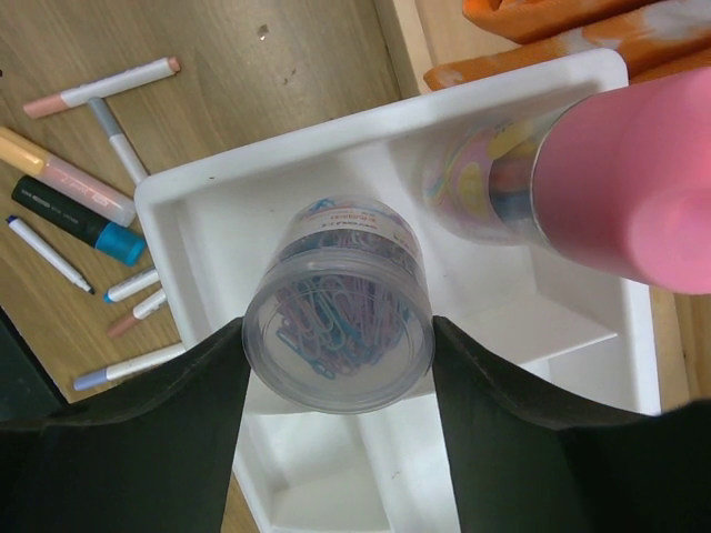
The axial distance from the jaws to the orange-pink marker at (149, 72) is 258 mm.
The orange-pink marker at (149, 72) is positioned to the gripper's left.
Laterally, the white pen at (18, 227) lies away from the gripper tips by 271 mm to the left.
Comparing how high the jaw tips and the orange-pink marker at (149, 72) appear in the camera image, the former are lower.
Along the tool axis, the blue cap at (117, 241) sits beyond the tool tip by 170 mm.
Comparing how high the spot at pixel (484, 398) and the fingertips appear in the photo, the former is lower.
